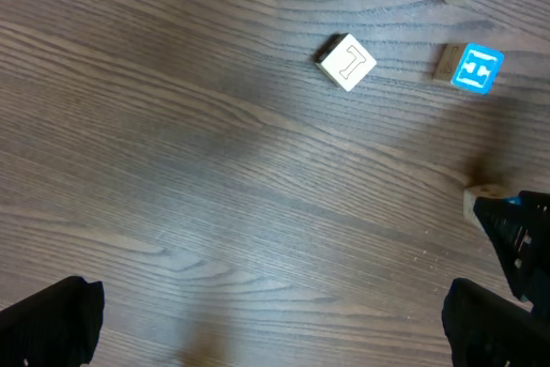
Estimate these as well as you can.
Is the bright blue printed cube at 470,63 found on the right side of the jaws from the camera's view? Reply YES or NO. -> YES
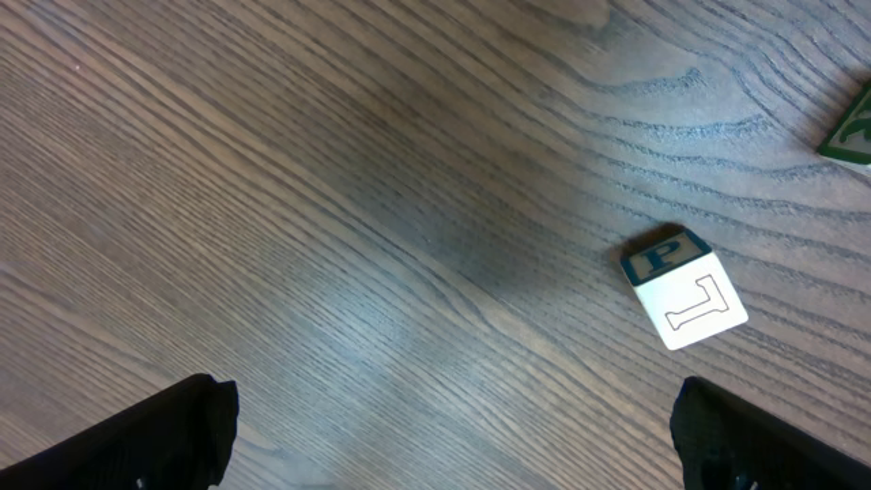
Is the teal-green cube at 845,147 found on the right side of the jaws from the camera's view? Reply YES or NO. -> YES
